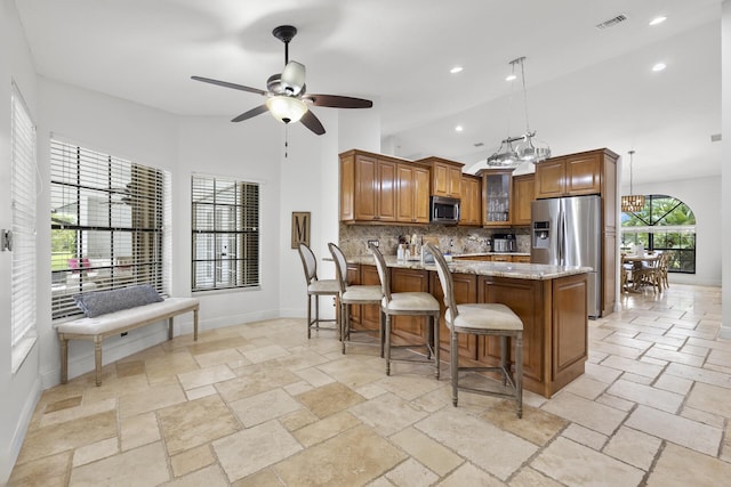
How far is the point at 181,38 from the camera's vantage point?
281 cm

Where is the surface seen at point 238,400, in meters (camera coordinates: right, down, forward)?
(-0.91, 1.13, 2.46)

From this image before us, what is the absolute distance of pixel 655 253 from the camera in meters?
8.88

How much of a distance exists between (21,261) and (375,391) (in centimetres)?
271

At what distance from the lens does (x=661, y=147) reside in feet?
22.8

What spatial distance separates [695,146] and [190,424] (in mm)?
9541

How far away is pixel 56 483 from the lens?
1656mm

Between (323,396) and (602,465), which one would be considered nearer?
(602,465)

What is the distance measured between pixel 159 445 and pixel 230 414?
427mm

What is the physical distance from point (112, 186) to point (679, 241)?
13402 mm

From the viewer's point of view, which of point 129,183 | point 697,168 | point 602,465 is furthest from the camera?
point 697,168

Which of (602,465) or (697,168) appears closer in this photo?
(602,465)

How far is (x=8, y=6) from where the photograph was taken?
1997mm

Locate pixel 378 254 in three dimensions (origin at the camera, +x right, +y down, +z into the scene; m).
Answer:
(0.11, 0.10, 2.96)

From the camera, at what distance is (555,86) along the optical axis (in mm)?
4645

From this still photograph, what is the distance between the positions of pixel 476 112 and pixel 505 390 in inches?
177

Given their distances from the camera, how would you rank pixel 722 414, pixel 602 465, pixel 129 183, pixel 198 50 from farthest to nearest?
pixel 129 183
pixel 198 50
pixel 722 414
pixel 602 465

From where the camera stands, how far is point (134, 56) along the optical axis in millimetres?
2953

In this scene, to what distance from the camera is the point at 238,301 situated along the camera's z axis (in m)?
4.68

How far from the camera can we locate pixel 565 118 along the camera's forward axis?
5672 millimetres

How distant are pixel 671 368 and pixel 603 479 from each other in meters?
2.02

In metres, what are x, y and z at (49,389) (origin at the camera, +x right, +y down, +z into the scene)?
(-2.51, 1.16, 2.72)

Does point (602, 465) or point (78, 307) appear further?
point (78, 307)
